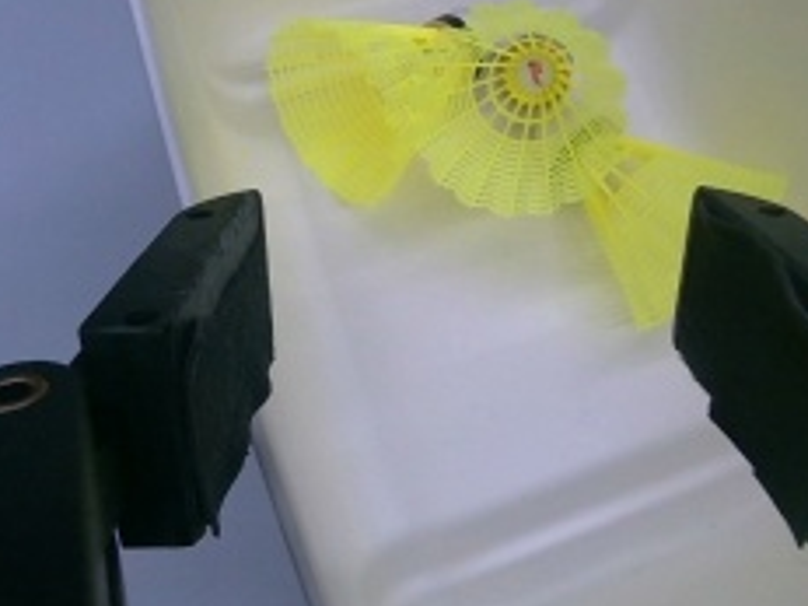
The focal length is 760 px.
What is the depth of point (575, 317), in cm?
27.2
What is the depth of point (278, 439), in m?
0.25
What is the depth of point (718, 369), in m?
0.10
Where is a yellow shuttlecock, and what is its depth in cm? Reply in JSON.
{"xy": [522, 89], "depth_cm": 27.1}
